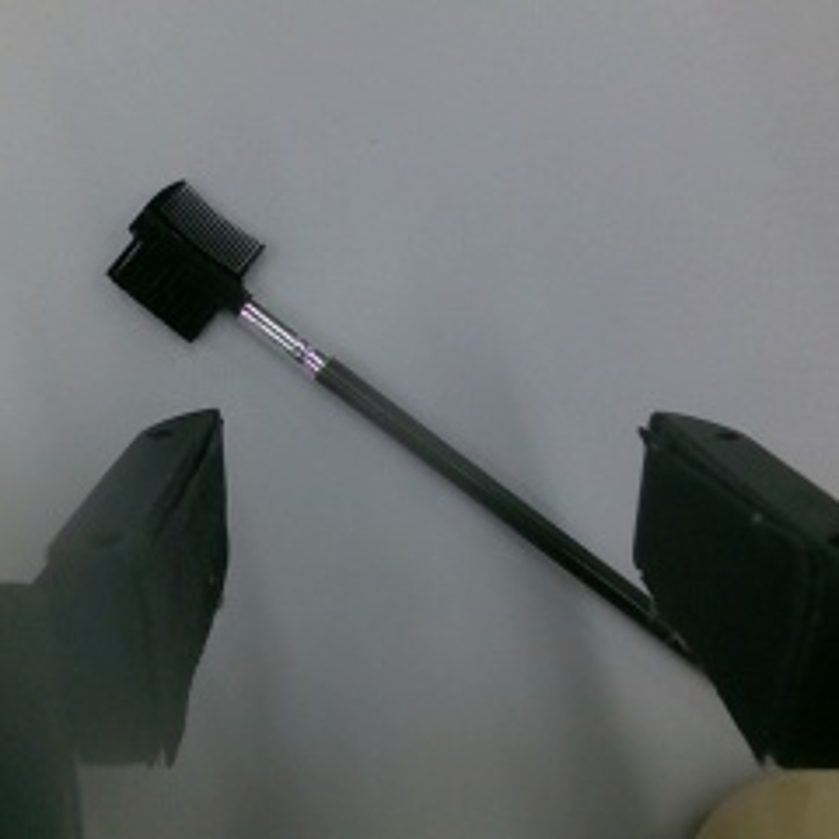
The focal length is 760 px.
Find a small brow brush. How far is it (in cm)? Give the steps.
Position in the image: (180, 270)
Opposite edges: (134, 221), (686, 656)
Size in pixels = sqrt((686 - 134)^2 + (656 - 221)^2) = 703 px
Real size ≈ 14.3 cm
Depth = focal length * real size / size in pixels = 760 * 14.3 / 703 = 15.5 cm
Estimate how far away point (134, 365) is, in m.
0.157
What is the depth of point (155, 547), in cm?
7.2
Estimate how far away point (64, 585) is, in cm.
6.6
